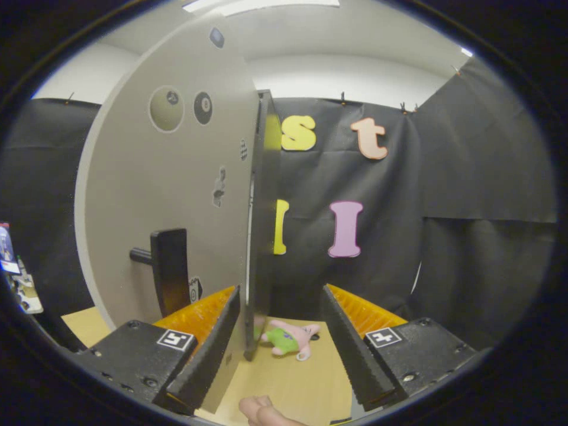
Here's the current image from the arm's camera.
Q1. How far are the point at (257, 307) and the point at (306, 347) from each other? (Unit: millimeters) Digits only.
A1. 344

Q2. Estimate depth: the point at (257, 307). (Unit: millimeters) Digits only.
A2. 455

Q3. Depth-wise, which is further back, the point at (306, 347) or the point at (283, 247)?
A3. point at (283, 247)

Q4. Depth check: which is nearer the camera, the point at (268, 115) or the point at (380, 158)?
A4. point at (268, 115)

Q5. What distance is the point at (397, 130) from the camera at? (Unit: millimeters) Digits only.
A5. 908

